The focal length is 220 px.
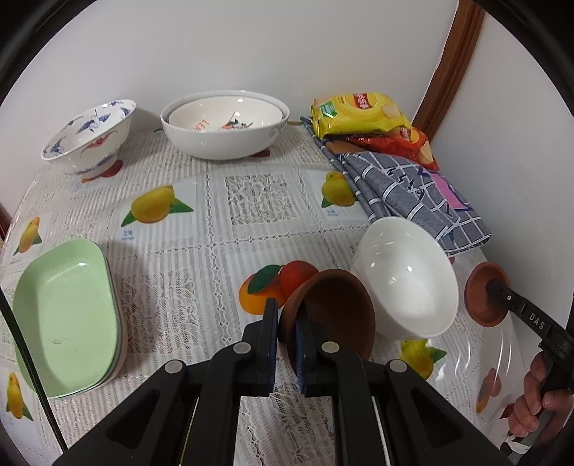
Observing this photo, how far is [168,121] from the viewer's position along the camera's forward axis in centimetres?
24.5

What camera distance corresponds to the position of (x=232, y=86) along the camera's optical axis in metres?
0.32

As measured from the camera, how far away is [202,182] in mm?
250

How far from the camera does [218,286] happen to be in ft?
0.63

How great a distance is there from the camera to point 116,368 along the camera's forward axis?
4.36 inches

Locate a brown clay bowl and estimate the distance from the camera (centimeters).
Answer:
(328, 315), 13.7 centimeters

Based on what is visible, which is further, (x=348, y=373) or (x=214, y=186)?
(x=214, y=186)

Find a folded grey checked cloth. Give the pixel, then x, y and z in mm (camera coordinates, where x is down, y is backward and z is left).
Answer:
(405,190), at (-73, -237, -150)

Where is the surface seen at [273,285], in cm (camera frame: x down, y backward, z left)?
(3.3, -20.2, 1.0)

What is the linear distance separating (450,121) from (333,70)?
1.159 feet

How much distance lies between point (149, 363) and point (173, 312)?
5.2 cm

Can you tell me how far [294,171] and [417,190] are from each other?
197 millimetres

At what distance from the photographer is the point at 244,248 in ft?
0.72

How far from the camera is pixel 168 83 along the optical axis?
271 millimetres

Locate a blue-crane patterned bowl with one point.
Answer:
(88,138)

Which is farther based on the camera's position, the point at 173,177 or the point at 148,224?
the point at 173,177

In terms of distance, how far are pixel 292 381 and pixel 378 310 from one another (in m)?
0.09

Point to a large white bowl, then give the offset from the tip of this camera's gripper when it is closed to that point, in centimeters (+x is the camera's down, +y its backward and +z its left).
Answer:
[224, 123], offset (-25.6, -20.4, 10.5)

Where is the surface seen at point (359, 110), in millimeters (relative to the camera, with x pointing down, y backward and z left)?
(-247, -321, -135)

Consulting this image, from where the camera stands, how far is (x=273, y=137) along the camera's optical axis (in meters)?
0.27

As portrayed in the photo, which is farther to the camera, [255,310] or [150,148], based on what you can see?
[150,148]
